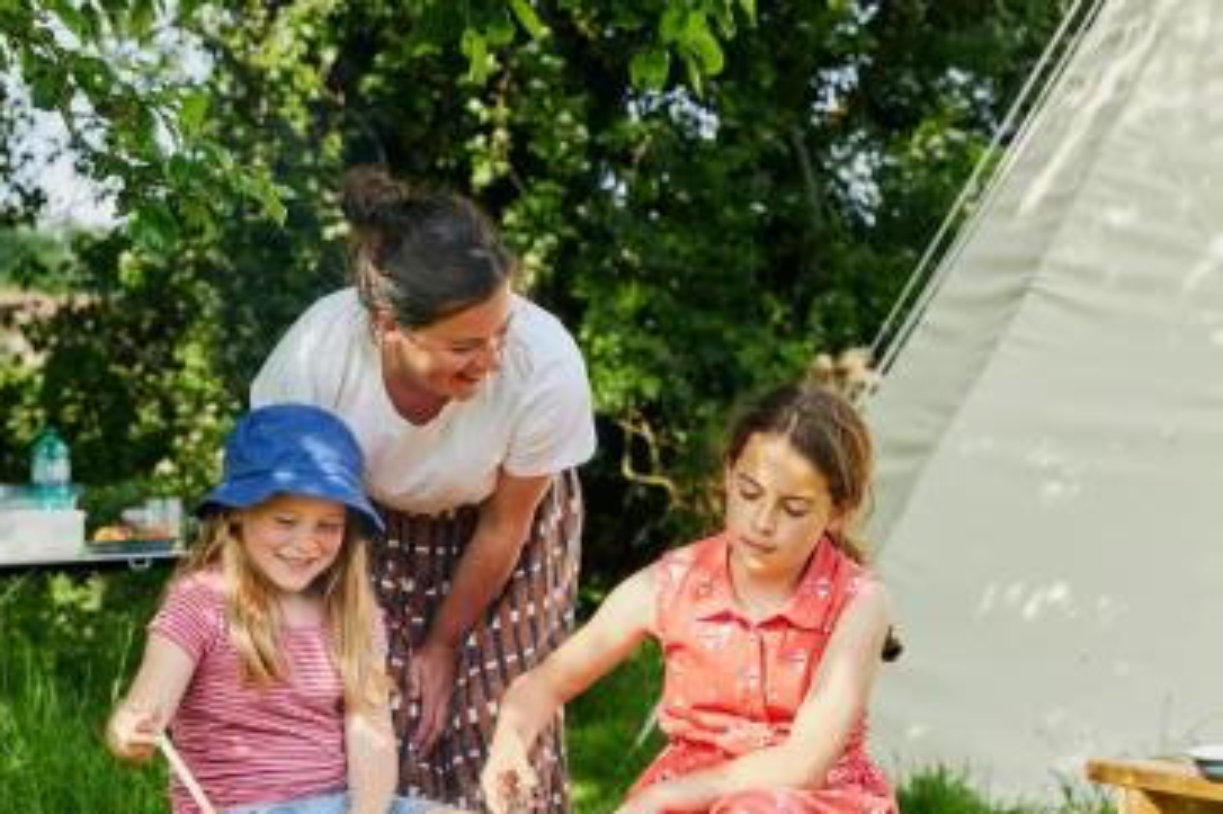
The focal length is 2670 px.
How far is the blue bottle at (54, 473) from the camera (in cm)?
655.1
